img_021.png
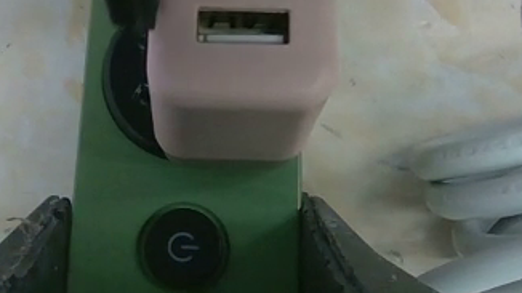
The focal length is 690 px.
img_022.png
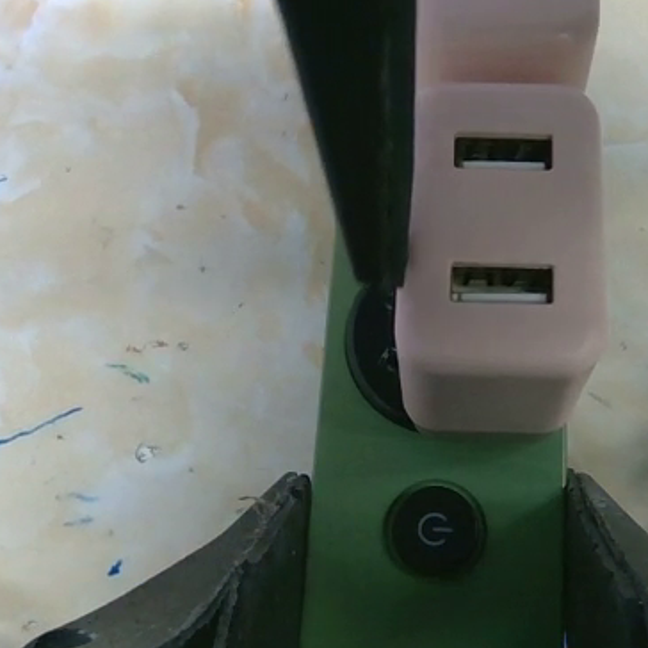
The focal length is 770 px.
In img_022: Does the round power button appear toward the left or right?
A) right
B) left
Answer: A
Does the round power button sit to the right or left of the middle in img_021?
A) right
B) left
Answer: B
